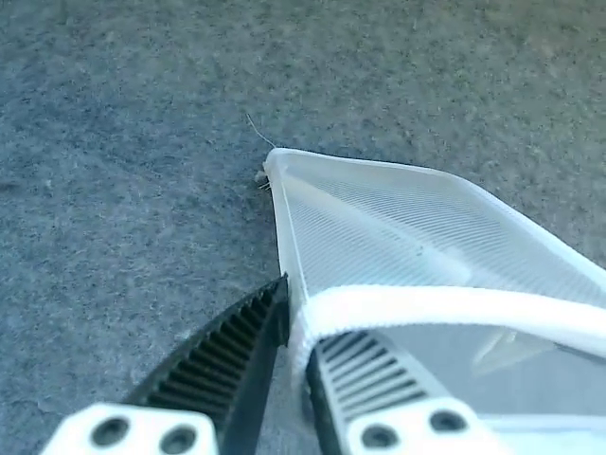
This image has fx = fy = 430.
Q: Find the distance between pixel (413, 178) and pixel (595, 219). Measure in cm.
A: 14.2 cm.
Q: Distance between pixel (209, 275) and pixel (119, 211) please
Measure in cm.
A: 7.1 cm.
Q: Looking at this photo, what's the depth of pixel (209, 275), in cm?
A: 27.2 cm.
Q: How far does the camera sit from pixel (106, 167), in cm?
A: 28.1 cm.
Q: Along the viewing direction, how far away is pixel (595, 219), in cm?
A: 31.0 cm.
